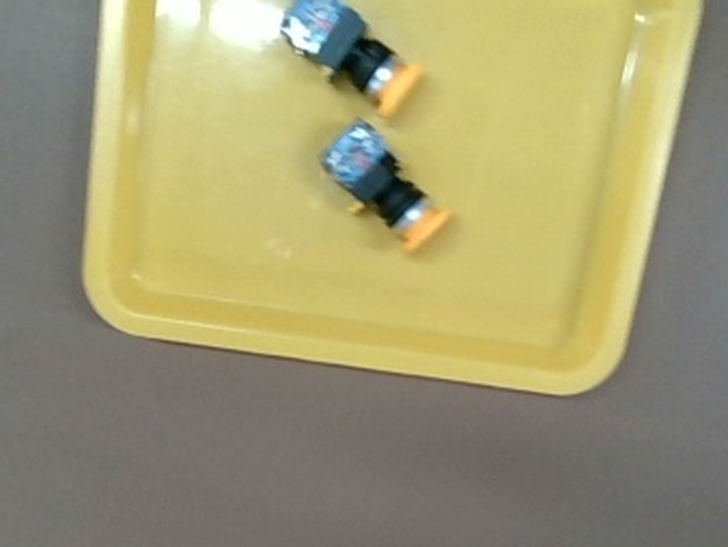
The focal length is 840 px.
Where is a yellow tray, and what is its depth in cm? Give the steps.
Position in the image: (369, 352)
Edge pixels: (96, 90), (665, 171)
Apparent size = sqrt((665 - 96)**2 + (171 - 90)**2) = 575 px
Physical size ~ 33.5 cm
Distance from the camera = focal length * physical size / apparent size = 840 * 33.5 / 575 = 48.9 cm
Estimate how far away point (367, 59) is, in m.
0.468
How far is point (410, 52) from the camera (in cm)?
49.3
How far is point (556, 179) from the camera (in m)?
0.510
